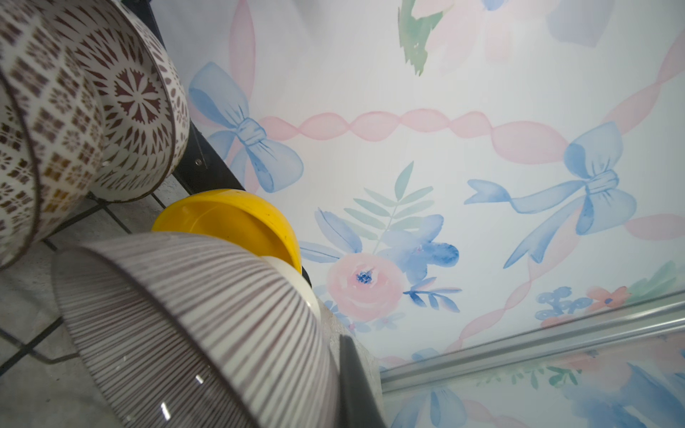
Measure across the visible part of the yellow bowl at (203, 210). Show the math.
Actual size ≈ 8.1 cm
Opposite edges: (173, 203), (295, 238)
Size in the image = √((295 - 173)² + (238 - 203)²) = 127 px
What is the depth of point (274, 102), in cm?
25.2
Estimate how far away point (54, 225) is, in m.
0.09
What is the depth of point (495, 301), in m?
0.39
